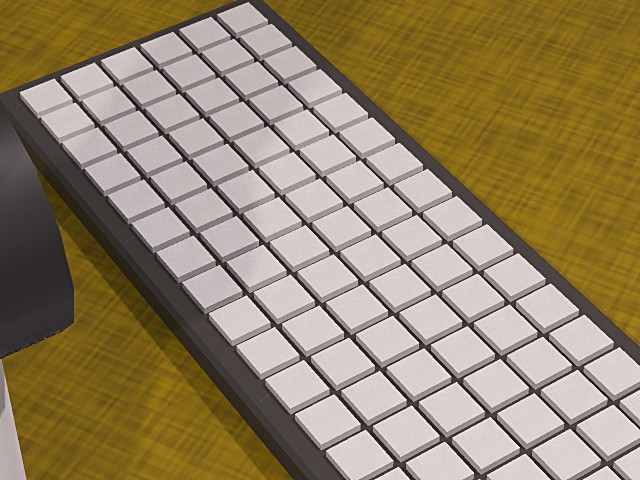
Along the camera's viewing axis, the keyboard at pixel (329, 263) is 63.5 centimetres out.
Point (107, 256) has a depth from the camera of 66.6 centimetres.
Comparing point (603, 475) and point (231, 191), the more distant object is point (231, 191).
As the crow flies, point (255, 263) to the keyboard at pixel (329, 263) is 2.7 centimetres.
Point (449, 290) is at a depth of 62.4 centimetres.
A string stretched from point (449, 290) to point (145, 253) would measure 11.5 centimetres.
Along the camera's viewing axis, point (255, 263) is 63.5 centimetres out.
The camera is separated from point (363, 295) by 62.3 centimetres.
